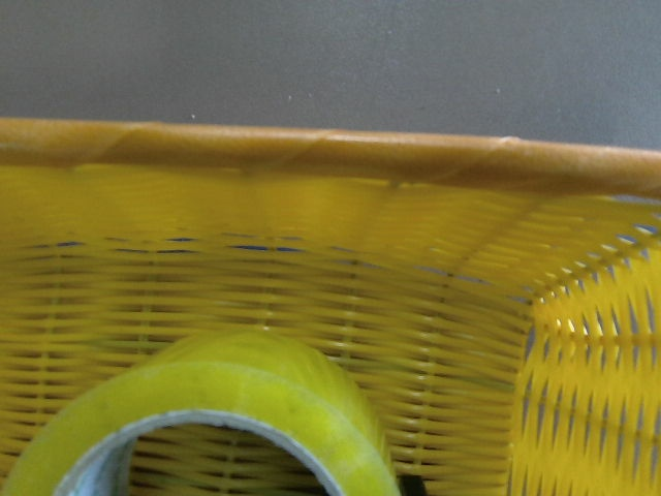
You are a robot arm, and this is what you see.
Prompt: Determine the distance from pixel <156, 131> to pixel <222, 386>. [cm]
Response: Somewhere around 6.2 centimeters.

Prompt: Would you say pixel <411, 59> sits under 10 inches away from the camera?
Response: yes

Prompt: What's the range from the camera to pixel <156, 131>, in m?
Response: 0.115 meters from the camera.

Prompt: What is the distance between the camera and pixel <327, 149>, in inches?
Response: I'd say 4.6 inches.

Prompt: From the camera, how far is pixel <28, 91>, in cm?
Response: 18.7 centimeters from the camera.

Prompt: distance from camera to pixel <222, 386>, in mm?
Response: Roughly 106 millimeters from the viewpoint.

